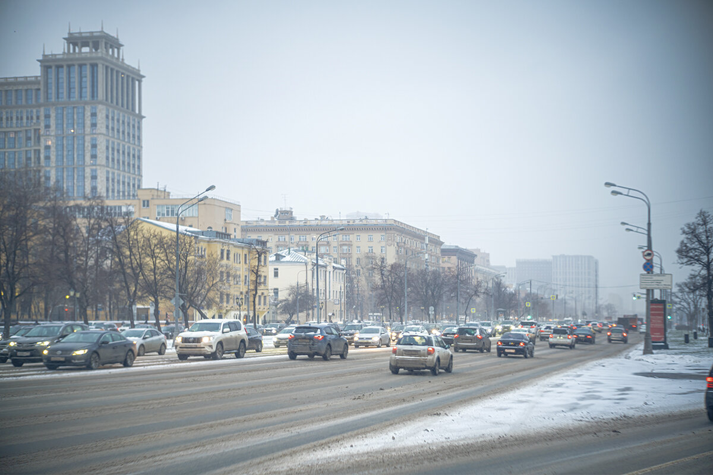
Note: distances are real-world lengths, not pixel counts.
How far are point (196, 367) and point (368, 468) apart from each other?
64.9ft

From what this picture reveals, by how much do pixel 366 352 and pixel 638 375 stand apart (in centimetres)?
1990

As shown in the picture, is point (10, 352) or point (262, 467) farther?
point (10, 352)

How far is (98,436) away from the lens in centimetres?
1170

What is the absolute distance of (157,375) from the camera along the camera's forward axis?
945 inches

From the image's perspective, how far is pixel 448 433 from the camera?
40.7 ft

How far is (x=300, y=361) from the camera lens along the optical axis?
32781 mm

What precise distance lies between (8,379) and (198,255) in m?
56.1

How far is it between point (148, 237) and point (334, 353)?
43920mm

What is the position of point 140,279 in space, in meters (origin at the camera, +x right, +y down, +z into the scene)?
(-24.32, 4.72, 77.25)

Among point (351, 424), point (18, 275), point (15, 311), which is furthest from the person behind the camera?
point (15, 311)

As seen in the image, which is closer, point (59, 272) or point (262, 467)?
point (262, 467)

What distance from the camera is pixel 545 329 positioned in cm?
7562

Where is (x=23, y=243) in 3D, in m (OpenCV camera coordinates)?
(-27.09, 0.46, 55.81)

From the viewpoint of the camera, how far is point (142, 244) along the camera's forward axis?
7400 cm

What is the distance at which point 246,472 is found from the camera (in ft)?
29.9

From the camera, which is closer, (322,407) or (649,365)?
(322,407)

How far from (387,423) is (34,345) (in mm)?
20642

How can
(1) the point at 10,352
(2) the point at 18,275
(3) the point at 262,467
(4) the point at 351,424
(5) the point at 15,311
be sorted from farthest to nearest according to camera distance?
(5) the point at 15,311 → (2) the point at 18,275 → (1) the point at 10,352 → (4) the point at 351,424 → (3) the point at 262,467

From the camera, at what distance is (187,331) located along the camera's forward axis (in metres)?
33.3

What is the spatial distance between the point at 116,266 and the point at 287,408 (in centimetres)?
6632

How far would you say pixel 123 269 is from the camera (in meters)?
67.1

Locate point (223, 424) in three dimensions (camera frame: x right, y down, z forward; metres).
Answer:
(-2.56, 3.58, 13.15)
